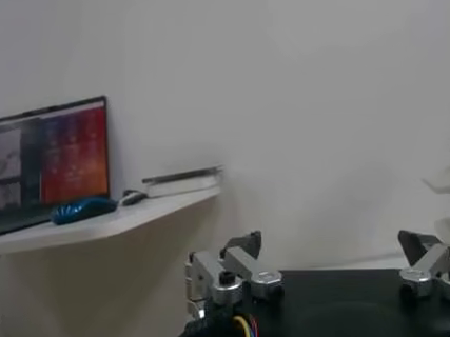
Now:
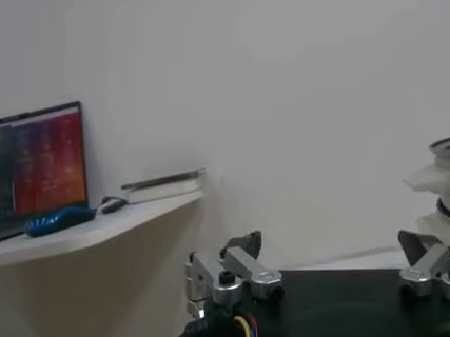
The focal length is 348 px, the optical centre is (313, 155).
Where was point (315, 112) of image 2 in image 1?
[335, 112]
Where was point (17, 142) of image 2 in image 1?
[45, 134]
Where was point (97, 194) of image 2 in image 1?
[119, 186]
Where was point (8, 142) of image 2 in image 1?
[37, 134]
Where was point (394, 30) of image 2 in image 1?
[417, 32]
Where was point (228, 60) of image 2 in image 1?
[249, 59]
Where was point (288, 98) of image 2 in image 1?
[308, 98]
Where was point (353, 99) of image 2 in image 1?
[373, 101]
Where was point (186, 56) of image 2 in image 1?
[208, 54]
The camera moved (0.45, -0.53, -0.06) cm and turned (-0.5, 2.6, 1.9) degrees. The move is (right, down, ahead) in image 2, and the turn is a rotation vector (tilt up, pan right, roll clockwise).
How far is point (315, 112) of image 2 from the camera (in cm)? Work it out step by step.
Match in image 1: (335, 112)
Lens distortion: small
With the camera's turn undone = (335, 112) rotated by (0.5, -2.6, -1.9) degrees = (318, 109)
Shift in x = 318 - 315 = 3 px, too small to triangulate
Depth: about 70.8 cm
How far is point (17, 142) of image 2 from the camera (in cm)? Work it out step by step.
Match in image 1: (45, 134)
Lens distortion: small
With the camera's turn undone = (45, 134) rotated by (0.5, -2.6, -1.9) degrees = (18, 140)
Shift in y = 140 - 142 = -2 px, too small to triangulate
Depth: about 76.4 cm
